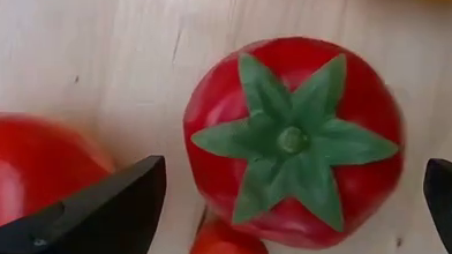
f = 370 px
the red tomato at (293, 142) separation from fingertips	2.4 cm
